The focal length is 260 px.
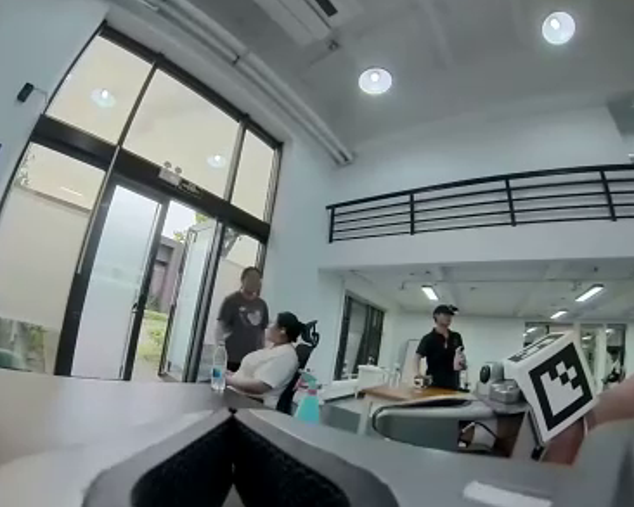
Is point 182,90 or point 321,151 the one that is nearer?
point 182,90

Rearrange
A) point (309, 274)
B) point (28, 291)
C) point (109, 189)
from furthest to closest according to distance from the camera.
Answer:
point (309, 274) → point (109, 189) → point (28, 291)

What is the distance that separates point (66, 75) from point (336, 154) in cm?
468.7

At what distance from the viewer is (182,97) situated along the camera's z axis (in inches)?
121.24

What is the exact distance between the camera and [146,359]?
268.1 centimetres

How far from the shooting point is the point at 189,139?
313.5cm

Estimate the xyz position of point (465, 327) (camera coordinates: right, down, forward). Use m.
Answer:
(4.274, 1.967, 7.251)

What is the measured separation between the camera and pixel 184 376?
271.2 centimetres

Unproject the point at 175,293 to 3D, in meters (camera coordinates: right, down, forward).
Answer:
(-1.923, 0.533, 3.221)

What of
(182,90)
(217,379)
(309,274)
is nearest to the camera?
(217,379)

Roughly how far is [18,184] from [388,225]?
16.536ft

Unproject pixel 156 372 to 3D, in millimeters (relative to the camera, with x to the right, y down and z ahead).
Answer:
(-2151, 1667, 2921)

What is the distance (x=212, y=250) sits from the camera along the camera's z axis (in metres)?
3.26

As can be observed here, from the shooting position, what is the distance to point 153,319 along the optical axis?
9.337ft

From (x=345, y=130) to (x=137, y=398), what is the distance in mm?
5786

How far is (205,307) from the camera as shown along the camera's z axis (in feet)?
10.02

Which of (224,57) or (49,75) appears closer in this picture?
(49,75)

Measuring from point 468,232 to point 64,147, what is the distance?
5.14m

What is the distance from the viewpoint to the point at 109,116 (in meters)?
2.20

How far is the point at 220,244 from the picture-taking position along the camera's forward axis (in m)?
3.37

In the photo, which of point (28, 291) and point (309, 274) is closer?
point (28, 291)

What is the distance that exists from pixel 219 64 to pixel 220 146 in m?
1.21

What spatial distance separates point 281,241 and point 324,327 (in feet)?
6.58
